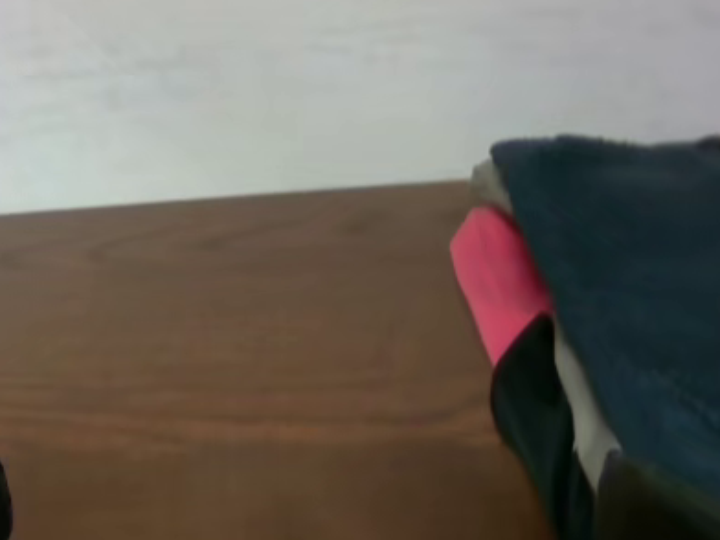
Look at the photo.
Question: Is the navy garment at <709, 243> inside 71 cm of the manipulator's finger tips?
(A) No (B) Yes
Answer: B

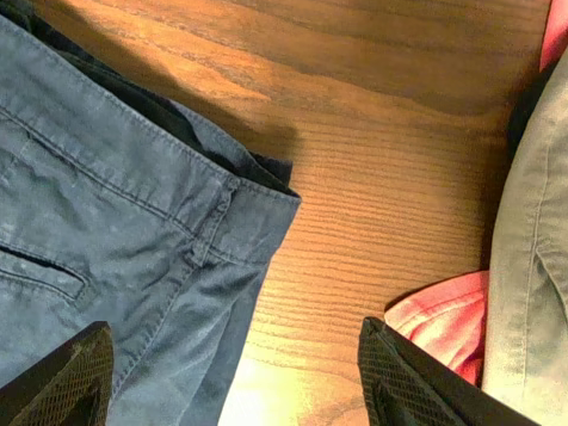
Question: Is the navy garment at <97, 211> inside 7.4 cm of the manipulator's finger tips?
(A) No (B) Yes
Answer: A

